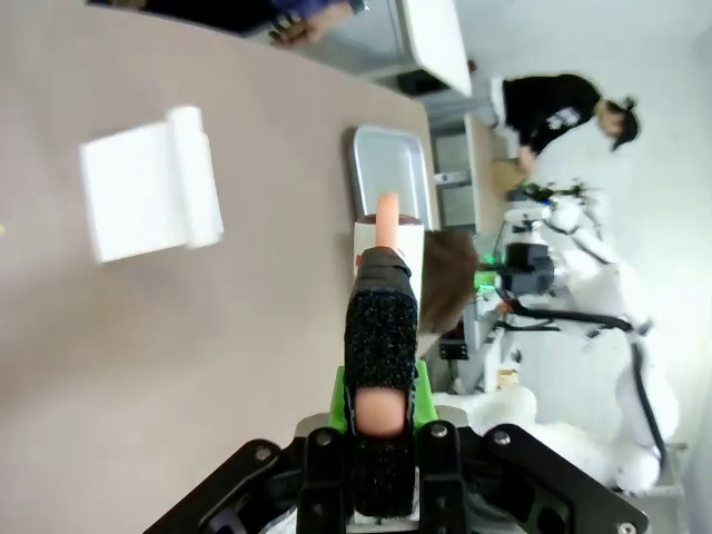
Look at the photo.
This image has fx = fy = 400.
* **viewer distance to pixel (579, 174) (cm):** 344
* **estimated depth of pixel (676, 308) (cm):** 312
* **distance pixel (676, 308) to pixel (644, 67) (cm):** 238
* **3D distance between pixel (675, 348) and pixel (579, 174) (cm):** 205
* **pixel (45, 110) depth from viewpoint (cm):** 23
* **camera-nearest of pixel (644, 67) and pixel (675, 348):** pixel (644, 67)
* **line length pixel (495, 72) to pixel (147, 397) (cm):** 419
